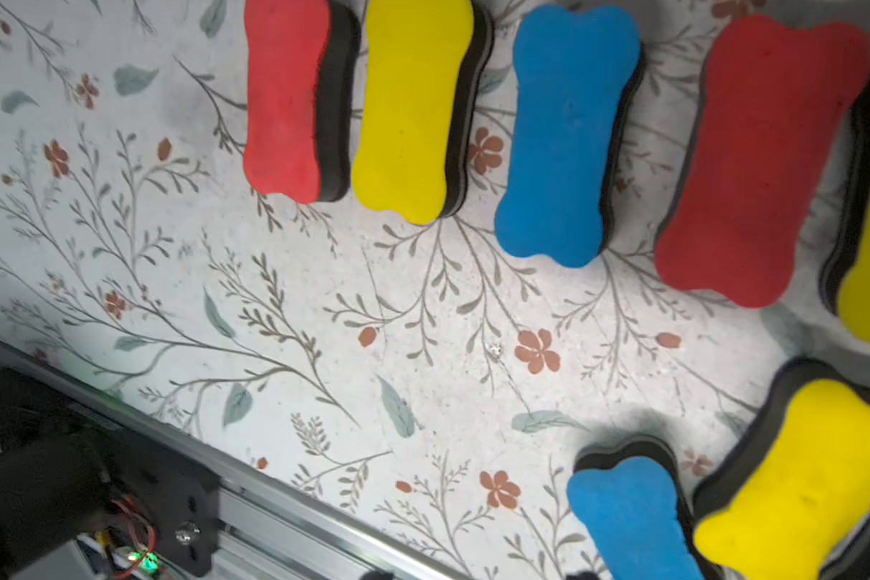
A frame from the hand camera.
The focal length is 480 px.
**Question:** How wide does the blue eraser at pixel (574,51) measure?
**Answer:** Roughly 3.2 cm.

